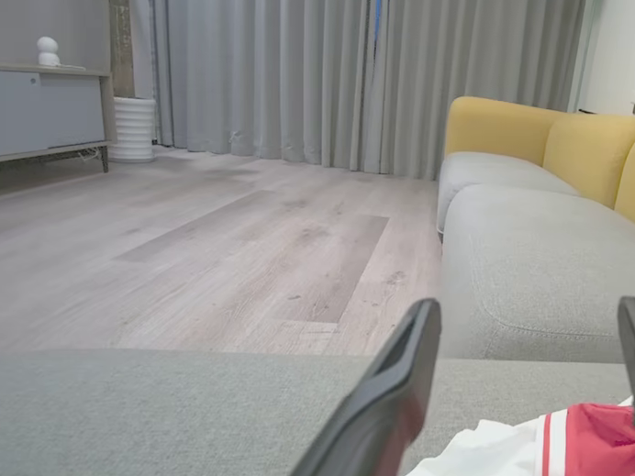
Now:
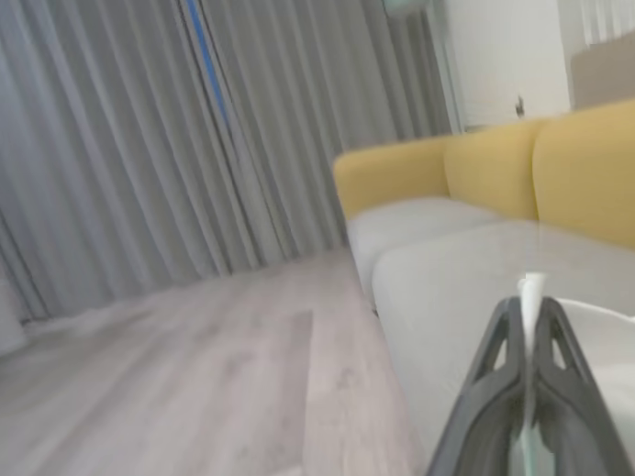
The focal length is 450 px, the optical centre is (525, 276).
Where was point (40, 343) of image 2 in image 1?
[161, 162]
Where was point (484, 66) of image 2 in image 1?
[619, 59]
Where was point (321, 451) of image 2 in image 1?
[356, 320]
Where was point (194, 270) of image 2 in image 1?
[302, 151]
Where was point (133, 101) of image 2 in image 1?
out of view
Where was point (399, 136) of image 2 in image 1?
[518, 99]
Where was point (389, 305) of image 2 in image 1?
[457, 221]
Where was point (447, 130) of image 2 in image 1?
[563, 109]
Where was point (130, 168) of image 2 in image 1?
[284, 46]
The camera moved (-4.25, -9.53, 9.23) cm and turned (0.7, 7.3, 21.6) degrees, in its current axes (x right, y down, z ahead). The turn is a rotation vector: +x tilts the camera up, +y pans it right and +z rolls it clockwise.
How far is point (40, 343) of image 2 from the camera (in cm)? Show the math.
Same point in image 1: (161, 162)
Lens distortion: too large to triangulate
Estimated depth ≈ 219.5 cm
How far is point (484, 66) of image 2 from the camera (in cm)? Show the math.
Same point in image 1: (619, 59)
Lens distortion: small
With the camera's turn undone = (619, 59) rotated by (-0.7, -7.3, -21.6) degrees = (478, 59)
Disparity in y = 59 − 66 = -7 px, too small to triangulate
Estimated depth ≈ 250.3 cm
